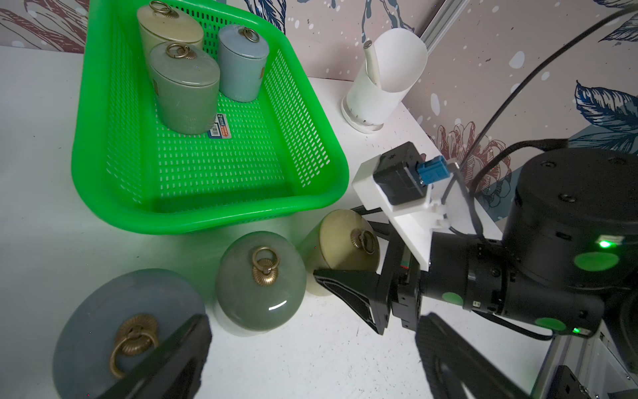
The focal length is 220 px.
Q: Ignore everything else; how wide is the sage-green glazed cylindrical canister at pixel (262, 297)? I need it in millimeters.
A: 76 millimeters.
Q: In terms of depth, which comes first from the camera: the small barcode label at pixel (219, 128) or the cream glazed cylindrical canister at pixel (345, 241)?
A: The cream glazed cylindrical canister.
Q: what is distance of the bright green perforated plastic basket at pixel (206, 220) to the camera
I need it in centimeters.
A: 19 centimeters.
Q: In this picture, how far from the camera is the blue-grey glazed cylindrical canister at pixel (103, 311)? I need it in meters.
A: 0.14 meters.
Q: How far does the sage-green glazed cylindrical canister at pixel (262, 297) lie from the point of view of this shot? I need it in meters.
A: 0.18 meters.
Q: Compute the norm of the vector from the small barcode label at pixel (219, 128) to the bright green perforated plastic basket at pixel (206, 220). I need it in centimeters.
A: 22 centimeters.
